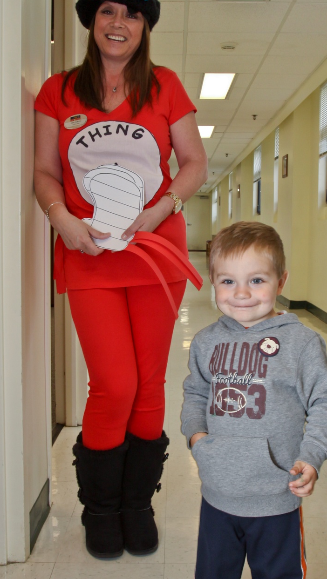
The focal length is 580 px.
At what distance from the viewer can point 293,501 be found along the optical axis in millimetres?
1085

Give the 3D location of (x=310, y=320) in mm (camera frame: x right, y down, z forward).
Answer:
(1626, 349, 6466)

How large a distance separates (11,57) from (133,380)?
0.85 meters

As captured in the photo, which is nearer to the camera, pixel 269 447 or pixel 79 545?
pixel 269 447

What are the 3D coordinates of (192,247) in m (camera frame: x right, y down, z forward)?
(1.28, -1.86, 25.74)

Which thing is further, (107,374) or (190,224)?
(190,224)

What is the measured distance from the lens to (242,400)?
3.52ft

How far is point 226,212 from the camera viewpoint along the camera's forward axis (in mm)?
17185

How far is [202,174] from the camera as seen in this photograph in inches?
61.2

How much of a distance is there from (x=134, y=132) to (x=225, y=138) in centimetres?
930

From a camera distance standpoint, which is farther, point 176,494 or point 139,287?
point 176,494

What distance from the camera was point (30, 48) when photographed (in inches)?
60.0

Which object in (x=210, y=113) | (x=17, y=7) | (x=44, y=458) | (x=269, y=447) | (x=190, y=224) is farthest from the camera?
(x=190, y=224)

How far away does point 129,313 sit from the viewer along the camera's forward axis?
4.97 feet

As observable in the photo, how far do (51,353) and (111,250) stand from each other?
2796 mm

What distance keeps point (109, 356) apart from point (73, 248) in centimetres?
29

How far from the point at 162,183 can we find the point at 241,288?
1.72 ft

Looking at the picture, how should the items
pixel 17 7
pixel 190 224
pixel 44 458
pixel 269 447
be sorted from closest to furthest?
pixel 269 447 < pixel 17 7 < pixel 44 458 < pixel 190 224

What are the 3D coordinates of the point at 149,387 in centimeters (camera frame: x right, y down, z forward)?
(-4, 27, 156)

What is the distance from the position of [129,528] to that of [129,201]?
886 mm

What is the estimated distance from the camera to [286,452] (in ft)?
3.50

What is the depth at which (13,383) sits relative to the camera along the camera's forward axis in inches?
57.1

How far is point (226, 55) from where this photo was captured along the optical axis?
5.52 metres
